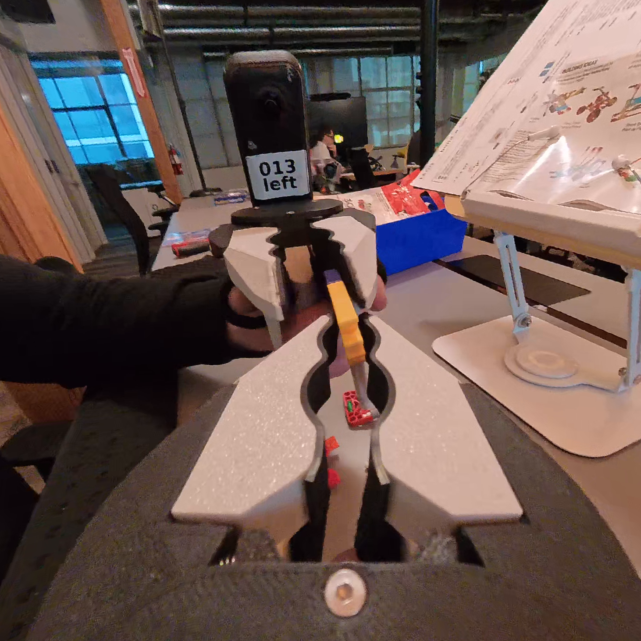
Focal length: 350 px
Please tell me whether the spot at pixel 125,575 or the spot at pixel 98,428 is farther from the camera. Farther: the spot at pixel 98,428
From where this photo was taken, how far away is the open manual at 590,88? Looks like 31.4 cm.
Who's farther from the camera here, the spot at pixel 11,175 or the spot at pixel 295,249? It would be the spot at pixel 11,175.
